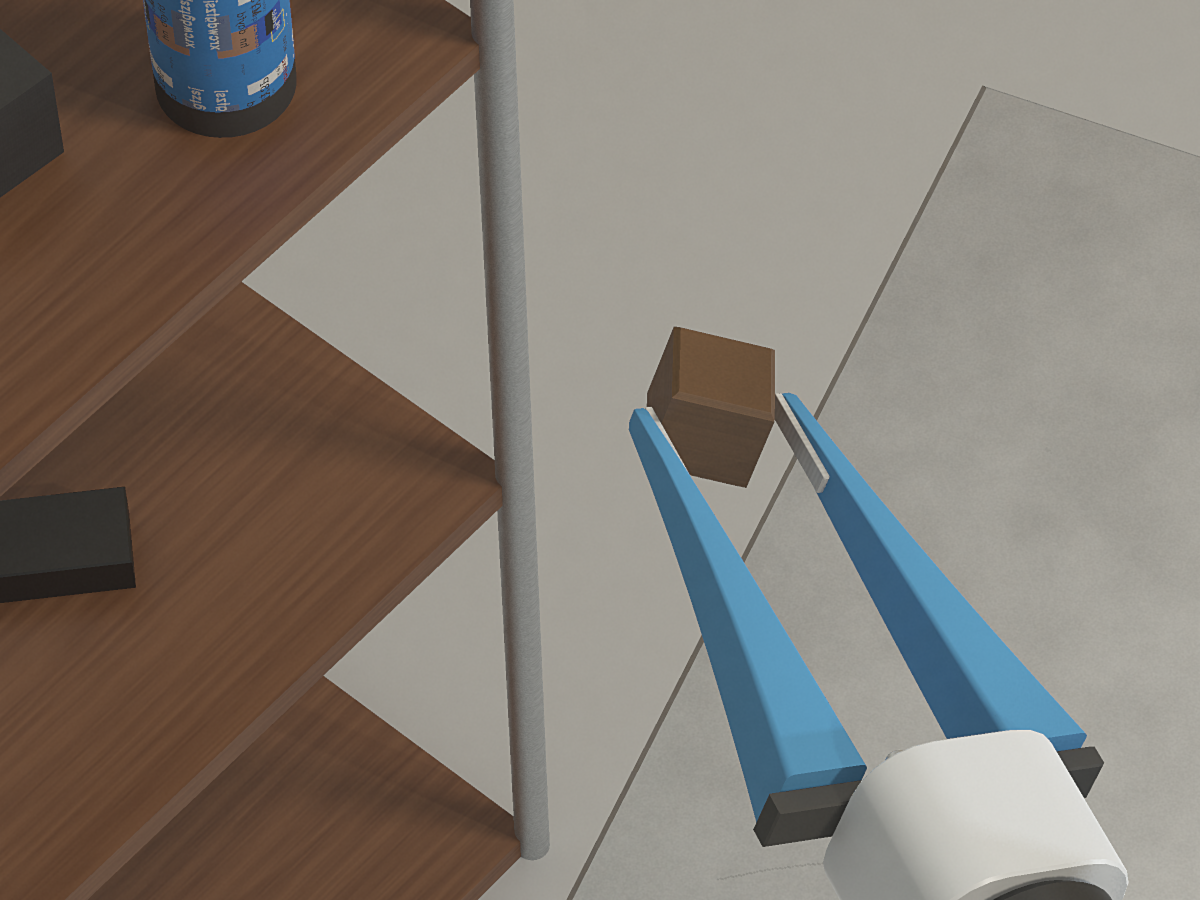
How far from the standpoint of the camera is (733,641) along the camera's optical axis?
1.160 meters

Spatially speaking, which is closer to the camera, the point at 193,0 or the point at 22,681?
the point at 193,0

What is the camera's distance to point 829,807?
3.714 feet

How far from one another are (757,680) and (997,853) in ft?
0.239

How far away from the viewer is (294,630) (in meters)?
2.124

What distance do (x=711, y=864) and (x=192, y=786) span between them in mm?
767

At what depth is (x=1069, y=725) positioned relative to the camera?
1164mm

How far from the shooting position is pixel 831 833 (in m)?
1.140

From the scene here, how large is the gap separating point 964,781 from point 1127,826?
0.237 metres

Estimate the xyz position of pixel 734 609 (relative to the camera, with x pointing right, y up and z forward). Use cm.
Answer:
(3.0, -3.6, 116.4)

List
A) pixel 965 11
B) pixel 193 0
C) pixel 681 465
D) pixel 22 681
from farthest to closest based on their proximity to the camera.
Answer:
pixel 965 11 > pixel 22 681 > pixel 193 0 > pixel 681 465

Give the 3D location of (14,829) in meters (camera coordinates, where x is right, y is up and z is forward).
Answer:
(-0.235, -0.152, 2.071)

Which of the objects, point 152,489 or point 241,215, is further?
point 152,489

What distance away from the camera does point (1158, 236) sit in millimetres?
1463

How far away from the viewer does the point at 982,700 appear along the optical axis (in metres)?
1.164

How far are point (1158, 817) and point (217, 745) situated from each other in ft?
2.623

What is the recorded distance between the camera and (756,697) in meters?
1.147
